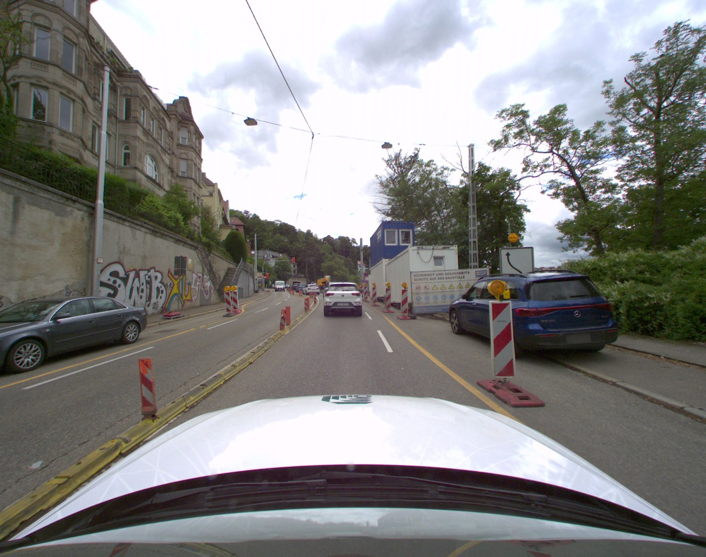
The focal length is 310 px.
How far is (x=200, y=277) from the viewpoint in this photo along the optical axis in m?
20.8

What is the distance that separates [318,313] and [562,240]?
459 inches

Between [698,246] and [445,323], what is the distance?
23.5ft

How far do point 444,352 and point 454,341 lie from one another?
1249 millimetres

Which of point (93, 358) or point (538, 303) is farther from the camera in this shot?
point (93, 358)

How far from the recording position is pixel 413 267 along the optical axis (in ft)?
49.8

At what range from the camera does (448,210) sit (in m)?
24.1

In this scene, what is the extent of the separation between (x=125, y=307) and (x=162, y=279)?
337 inches

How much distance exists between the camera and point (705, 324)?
692 cm

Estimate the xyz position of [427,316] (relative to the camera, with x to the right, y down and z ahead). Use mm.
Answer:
(3290, 1663, 13632)

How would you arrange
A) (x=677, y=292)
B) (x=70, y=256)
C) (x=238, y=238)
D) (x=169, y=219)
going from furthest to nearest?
(x=238, y=238), (x=169, y=219), (x=70, y=256), (x=677, y=292)

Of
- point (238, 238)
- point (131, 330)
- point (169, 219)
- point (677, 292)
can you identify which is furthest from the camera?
point (238, 238)

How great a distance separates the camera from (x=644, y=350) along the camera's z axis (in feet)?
19.2

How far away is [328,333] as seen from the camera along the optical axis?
29.5 feet

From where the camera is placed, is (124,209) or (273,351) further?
(124,209)

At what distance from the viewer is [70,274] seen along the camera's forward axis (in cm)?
1031

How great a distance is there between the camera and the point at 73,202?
409 inches

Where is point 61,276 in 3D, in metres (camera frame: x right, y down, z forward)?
(-9.91, -0.05, 10.03)

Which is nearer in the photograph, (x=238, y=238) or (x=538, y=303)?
(x=538, y=303)

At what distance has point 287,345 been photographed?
7.46m

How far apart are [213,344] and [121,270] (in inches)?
320

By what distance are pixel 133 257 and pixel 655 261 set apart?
62.6ft

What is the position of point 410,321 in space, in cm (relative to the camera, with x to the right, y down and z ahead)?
(222, 165, 1192)
